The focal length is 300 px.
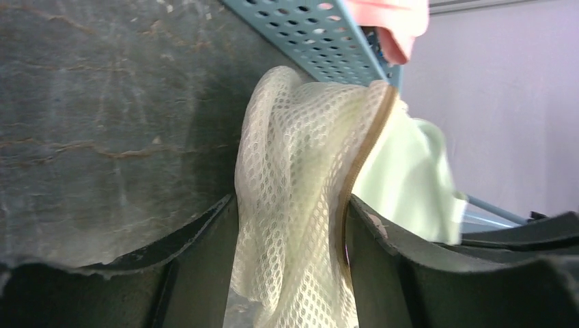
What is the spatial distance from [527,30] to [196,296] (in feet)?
2.930

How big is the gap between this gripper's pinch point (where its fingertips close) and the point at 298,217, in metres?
0.009

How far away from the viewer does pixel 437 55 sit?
2.471ft

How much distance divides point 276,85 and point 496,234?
18.0cm

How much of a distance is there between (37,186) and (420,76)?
2.663 feet

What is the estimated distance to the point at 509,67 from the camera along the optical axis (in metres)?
0.682

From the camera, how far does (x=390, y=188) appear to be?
0.184 m

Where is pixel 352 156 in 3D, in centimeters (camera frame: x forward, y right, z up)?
(14.2, 2.8, 0.4)

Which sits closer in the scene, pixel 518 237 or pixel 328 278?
pixel 328 278

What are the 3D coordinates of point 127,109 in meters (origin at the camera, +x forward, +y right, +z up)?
(0.148, -0.084, 0.028)

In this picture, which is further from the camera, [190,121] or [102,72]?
[190,121]

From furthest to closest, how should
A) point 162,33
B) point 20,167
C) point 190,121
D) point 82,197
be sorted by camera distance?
point 190,121 → point 162,33 → point 82,197 → point 20,167

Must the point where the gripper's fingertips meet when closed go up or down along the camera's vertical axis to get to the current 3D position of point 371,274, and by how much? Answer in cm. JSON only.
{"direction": "down", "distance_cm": 1.7}

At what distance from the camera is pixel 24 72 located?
11.1 centimetres

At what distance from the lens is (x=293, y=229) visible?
0.472ft

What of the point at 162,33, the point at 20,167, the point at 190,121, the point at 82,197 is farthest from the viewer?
the point at 190,121

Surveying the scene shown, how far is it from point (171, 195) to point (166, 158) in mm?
22

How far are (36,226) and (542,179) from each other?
2.674 feet

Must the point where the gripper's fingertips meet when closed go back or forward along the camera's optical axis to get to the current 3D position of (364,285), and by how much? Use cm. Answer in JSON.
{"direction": "back", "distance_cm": 4.3}

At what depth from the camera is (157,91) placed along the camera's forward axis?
16.2 centimetres

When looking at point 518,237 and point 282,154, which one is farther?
point 518,237

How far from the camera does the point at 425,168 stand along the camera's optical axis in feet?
0.615

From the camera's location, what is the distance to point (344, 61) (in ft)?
0.882

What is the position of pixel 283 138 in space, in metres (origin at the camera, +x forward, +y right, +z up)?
(0.150, -0.005, 0.013)

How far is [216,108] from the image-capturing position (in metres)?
0.205

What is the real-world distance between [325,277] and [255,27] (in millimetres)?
188

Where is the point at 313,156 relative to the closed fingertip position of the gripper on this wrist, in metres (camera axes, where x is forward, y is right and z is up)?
(0.001, 0.011, 0.023)
